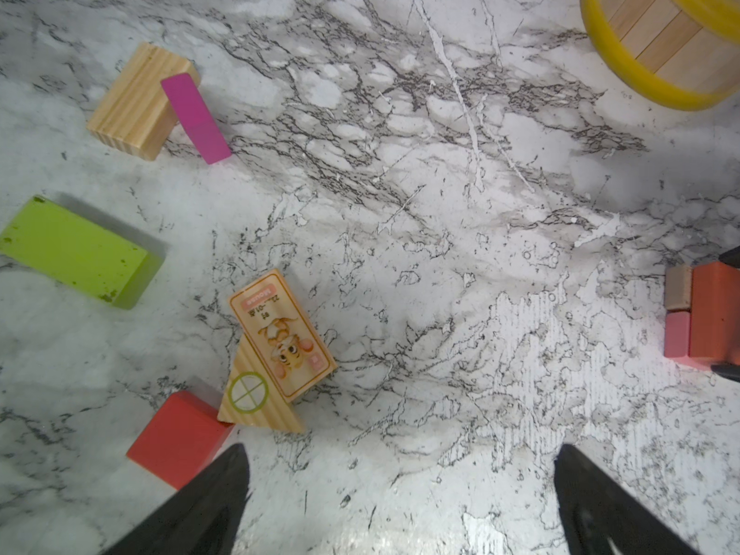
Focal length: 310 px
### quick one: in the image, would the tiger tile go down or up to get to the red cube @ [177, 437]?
down

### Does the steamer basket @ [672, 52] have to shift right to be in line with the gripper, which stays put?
nope

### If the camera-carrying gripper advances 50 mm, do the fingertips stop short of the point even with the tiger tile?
yep

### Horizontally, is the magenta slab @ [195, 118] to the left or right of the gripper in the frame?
left

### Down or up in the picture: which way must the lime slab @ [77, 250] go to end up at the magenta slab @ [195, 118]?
up

